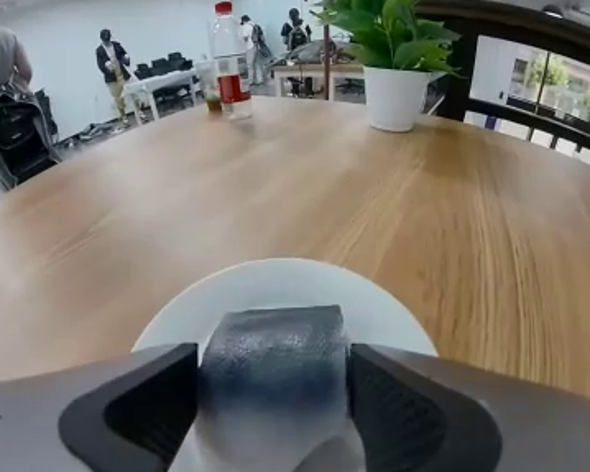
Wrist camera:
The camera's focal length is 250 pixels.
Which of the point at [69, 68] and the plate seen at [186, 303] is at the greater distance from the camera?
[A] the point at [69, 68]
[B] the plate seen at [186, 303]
A
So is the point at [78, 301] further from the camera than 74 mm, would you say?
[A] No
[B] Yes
B
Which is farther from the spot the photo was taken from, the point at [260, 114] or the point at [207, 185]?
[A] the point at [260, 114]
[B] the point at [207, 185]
A
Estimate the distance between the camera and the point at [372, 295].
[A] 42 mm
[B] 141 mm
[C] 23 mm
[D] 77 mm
B
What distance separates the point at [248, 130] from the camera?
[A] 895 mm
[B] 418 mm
B
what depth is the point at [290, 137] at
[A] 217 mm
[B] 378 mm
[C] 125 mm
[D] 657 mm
B
